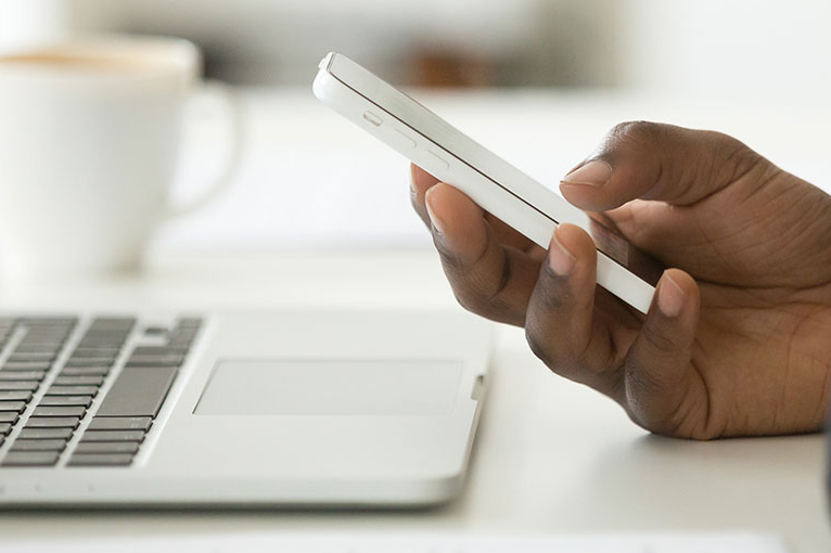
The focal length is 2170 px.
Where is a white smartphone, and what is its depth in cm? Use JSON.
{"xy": [480, 174], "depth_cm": 62.7}
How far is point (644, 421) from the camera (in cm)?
65.4
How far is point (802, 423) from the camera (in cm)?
66.5
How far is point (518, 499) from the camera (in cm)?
61.0
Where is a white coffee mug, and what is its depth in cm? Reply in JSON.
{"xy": [81, 150], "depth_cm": 85.8}
